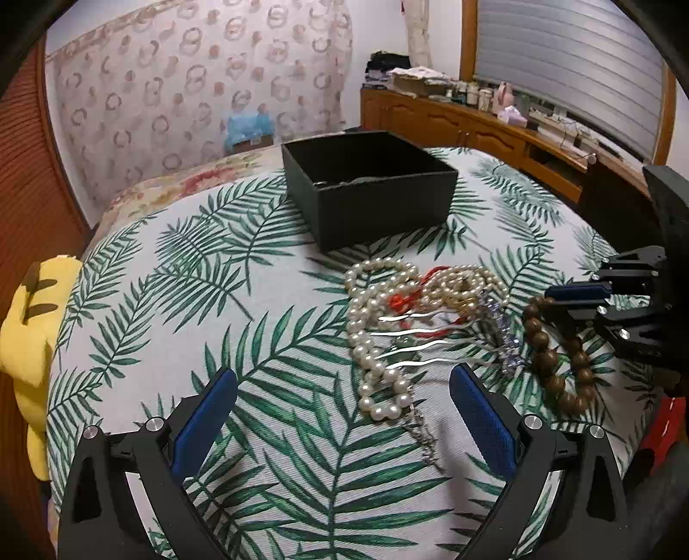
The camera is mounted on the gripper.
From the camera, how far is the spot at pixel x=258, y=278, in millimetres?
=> about 190 millimetres
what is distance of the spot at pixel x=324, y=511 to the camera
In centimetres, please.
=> about 9.3 centimetres
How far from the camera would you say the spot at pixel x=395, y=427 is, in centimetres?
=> about 12.2 centimetres
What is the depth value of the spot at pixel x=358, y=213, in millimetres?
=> about 188 millimetres
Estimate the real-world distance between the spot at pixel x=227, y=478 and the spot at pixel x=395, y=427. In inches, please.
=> about 3.6 inches
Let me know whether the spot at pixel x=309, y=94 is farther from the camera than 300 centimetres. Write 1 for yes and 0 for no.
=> 0
